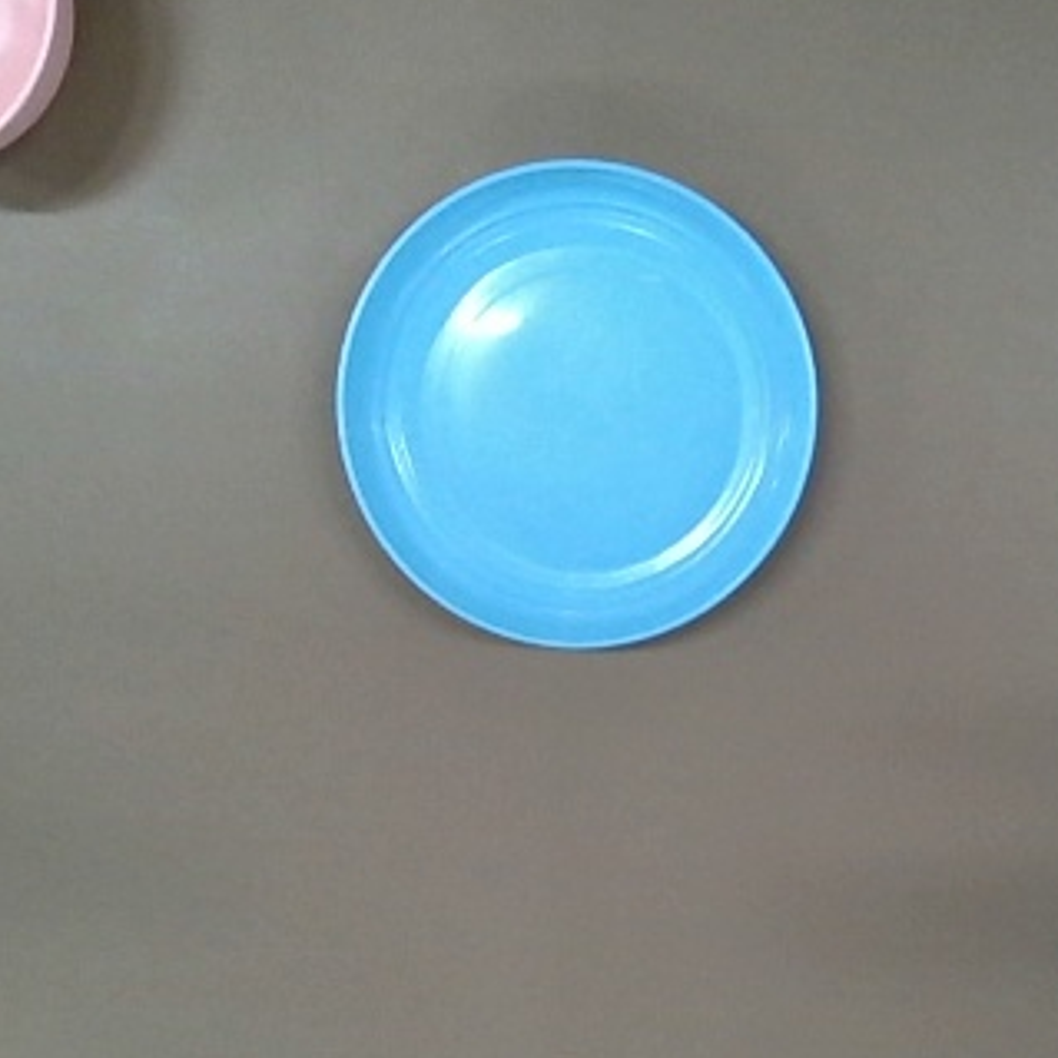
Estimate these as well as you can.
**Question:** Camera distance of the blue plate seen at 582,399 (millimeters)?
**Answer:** 547

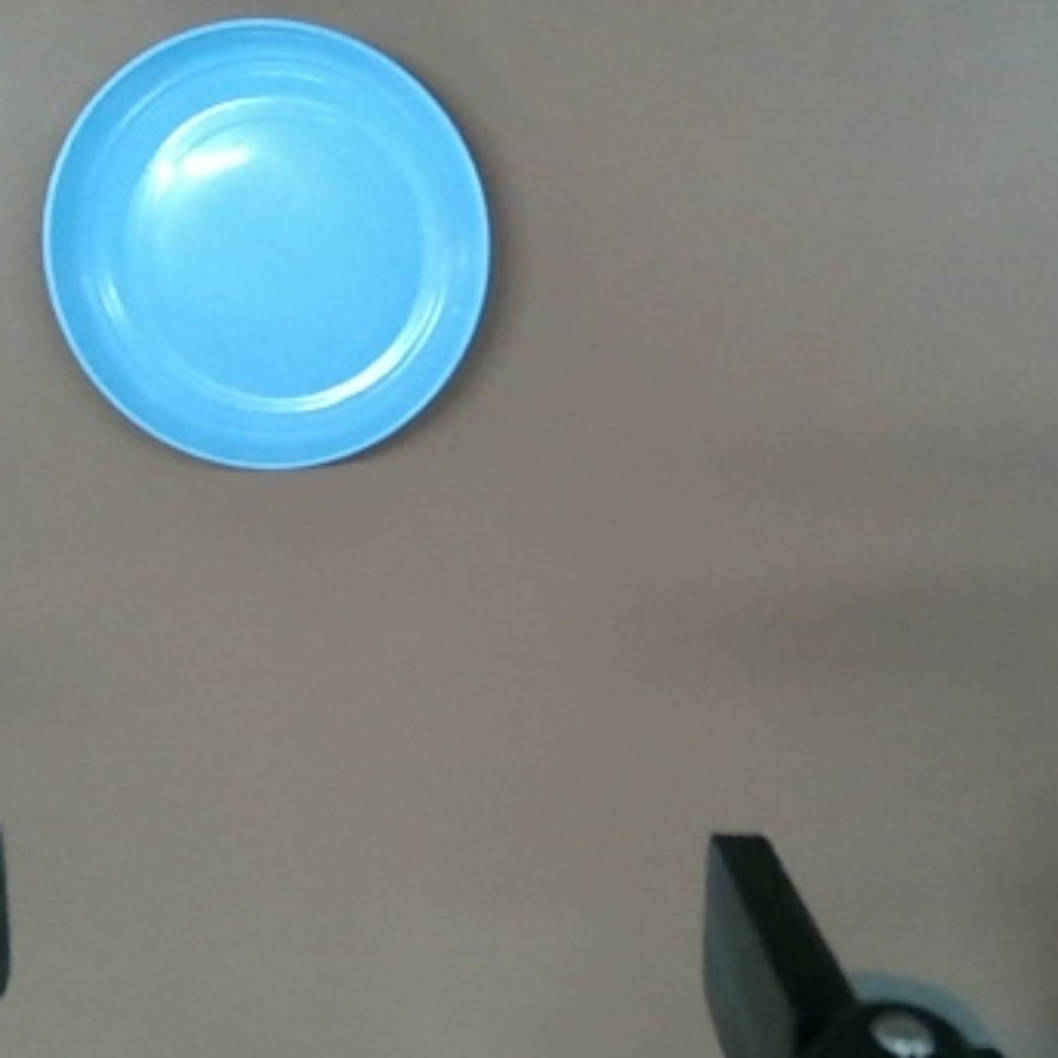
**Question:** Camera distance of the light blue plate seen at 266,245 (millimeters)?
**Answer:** 548

